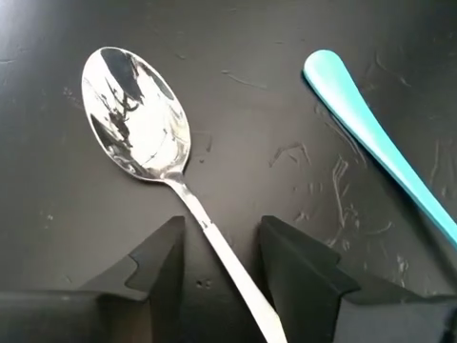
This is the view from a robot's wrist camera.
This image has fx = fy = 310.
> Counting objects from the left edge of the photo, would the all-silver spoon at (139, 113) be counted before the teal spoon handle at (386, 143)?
yes
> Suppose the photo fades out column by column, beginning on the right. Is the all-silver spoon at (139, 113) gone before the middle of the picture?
no
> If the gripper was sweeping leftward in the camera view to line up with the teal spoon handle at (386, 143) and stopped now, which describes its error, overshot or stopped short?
overshot
